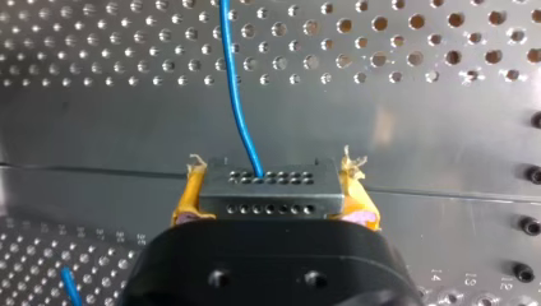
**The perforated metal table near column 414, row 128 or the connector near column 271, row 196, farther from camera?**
the perforated metal table

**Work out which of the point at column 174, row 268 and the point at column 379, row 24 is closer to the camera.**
the point at column 174, row 268

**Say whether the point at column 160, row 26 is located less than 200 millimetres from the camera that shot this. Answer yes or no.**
no

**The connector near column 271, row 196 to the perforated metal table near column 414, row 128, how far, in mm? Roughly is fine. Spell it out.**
one hundred fifty millimetres

